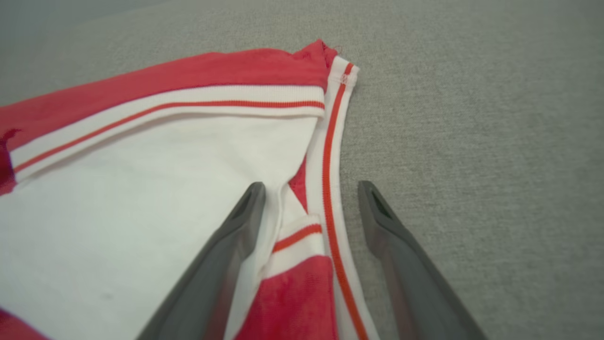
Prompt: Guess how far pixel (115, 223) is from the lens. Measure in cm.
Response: 10.2 cm

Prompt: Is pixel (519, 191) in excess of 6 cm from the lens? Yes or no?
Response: yes

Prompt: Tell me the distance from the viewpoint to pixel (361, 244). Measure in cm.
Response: 9.4 cm

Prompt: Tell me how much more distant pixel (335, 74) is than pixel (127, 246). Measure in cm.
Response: 3.8 cm

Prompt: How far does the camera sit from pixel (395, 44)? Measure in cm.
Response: 16.0 cm

